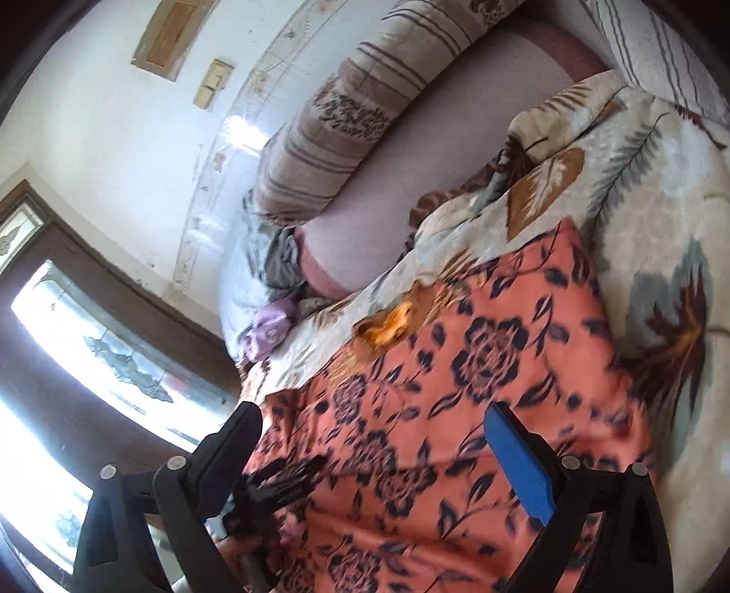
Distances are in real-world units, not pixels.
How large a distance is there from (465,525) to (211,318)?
1.454 metres

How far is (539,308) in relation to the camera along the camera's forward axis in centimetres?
18.6

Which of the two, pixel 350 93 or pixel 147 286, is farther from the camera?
pixel 147 286

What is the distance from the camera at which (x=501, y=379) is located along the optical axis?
191mm

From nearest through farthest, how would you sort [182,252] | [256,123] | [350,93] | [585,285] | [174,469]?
[174,469] < [585,285] < [350,93] < [256,123] < [182,252]

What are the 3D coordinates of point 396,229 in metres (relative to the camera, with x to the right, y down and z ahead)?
(0.049, -0.164, 0.486)

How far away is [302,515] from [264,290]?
21.78 inches

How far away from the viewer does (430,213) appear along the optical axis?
0.430 m

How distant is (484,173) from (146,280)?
151.7 centimetres

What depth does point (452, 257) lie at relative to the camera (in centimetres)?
35.0

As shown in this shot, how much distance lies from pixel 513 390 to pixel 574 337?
0.191 ft

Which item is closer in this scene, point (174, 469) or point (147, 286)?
point (174, 469)

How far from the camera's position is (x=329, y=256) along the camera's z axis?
58.2 cm

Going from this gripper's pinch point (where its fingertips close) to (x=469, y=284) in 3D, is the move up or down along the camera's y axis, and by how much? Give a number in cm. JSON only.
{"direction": "up", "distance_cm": 7.4}

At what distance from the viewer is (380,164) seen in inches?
17.00

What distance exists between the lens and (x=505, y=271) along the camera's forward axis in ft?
0.787

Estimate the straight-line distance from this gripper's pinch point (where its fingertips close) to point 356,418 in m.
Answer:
0.201

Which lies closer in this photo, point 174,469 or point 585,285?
point 174,469

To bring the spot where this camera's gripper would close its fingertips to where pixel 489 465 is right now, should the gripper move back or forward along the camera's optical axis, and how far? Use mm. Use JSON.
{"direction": "forward", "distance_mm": 38}

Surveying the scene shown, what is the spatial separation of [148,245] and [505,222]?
143.7 cm

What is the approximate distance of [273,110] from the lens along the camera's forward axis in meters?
0.584

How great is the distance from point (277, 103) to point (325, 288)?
0.547 meters

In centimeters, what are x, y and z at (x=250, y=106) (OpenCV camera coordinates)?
(-34.1, -61.2, 57.1)

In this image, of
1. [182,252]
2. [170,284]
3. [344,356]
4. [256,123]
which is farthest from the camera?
[170,284]

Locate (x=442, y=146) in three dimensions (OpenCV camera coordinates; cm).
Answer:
(11.4, -27.3, 37.0)

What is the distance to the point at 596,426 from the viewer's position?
11.3 centimetres

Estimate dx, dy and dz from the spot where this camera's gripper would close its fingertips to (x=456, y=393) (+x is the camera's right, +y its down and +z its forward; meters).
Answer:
(0.071, 0.025, 0.093)
